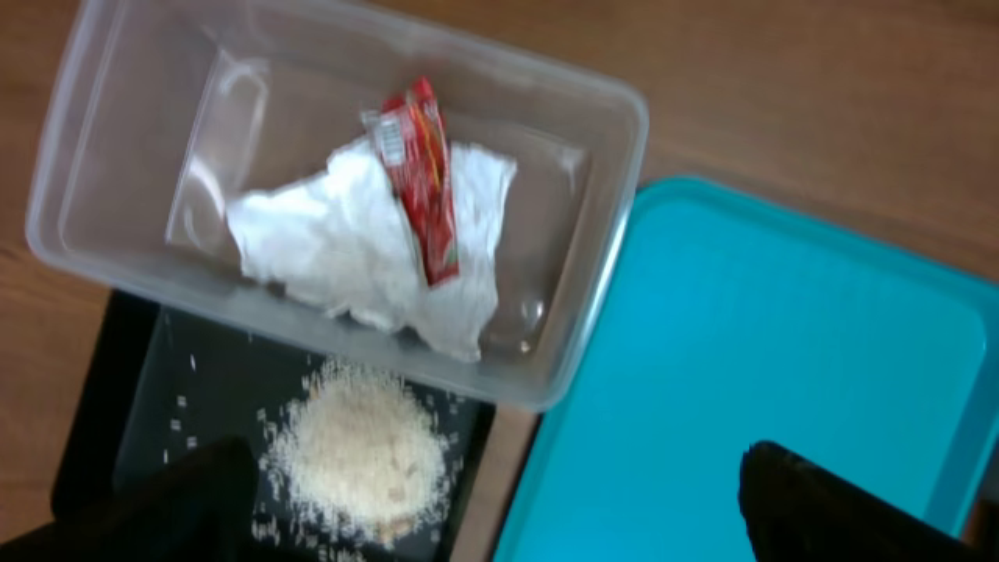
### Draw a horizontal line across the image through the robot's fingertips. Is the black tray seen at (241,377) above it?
Yes.

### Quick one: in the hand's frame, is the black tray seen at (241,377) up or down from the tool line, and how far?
The TCP, moving up or down in the gripper's own frame to center on the black tray seen at (241,377), needs to go 6 inches down.

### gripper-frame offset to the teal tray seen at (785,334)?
Measured from the fingertips in gripper coordinates, the teal tray seen at (785,334) lies 8 inches right, 5 inches down and 10 inches forward.

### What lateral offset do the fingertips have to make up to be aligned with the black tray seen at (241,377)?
Roughly 8 inches left for the black tray seen at (241,377).

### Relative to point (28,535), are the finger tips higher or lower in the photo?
The finger tips are higher in the photo.

